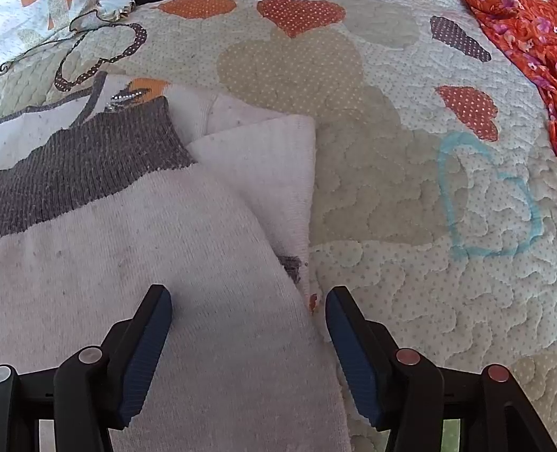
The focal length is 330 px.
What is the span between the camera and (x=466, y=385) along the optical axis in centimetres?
7.0

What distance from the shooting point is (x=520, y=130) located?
0.209m

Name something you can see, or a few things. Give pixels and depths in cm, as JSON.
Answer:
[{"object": "quilt", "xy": [466, 266], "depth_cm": 16.1}]

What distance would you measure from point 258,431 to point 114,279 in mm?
85

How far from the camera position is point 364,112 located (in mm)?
208

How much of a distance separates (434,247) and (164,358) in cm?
14.4

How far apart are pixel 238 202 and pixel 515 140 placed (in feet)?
0.737

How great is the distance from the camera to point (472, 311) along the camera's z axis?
0.486ft

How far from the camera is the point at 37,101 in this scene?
0.225 metres

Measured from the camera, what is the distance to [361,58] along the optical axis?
234 millimetres

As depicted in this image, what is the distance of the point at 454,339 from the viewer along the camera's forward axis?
141 mm

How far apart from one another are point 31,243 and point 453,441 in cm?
23.0

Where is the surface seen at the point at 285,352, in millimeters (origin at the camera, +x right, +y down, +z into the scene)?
(3, 46, 112)

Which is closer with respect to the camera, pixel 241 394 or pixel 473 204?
pixel 241 394

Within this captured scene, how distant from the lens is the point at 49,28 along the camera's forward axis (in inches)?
10.23

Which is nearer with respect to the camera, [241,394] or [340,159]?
[241,394]

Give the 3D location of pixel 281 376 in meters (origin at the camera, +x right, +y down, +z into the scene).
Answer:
(0.002, 0.054, 0.108)

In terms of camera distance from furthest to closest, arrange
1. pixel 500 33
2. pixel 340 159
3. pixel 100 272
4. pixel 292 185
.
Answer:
pixel 500 33 > pixel 340 159 > pixel 292 185 > pixel 100 272
